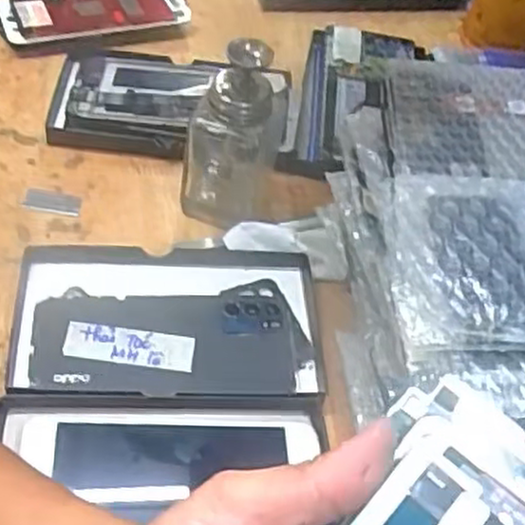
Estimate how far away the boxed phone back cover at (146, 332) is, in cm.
45.3
